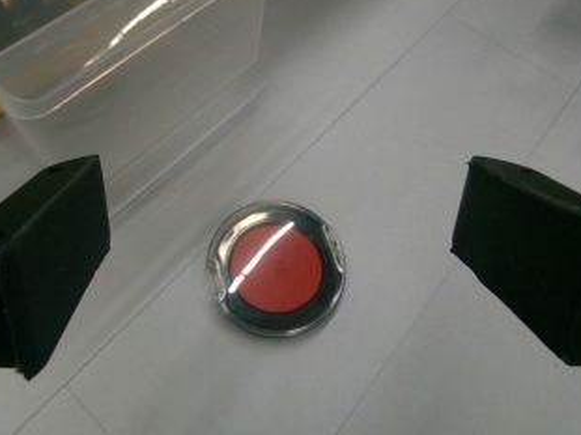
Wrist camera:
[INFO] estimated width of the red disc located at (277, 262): 4.1 centimetres
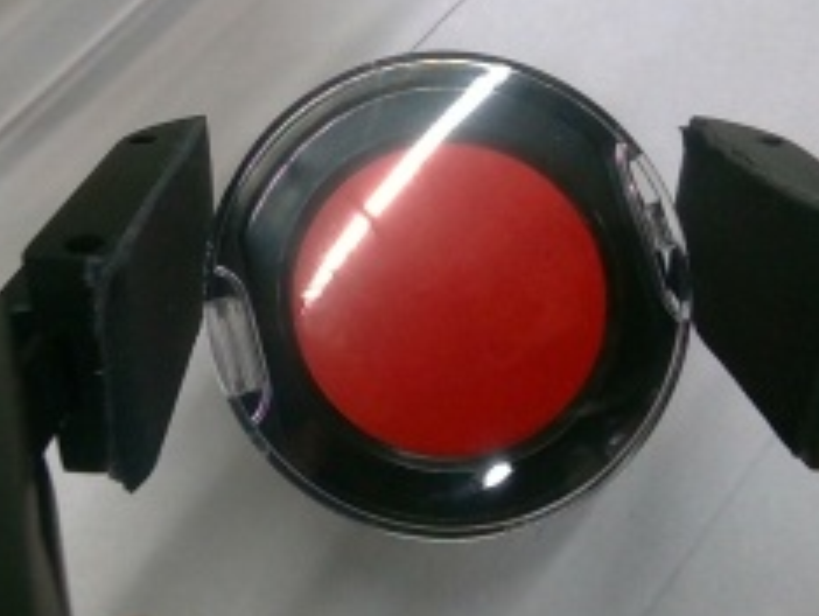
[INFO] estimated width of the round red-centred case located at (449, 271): 5.6 centimetres
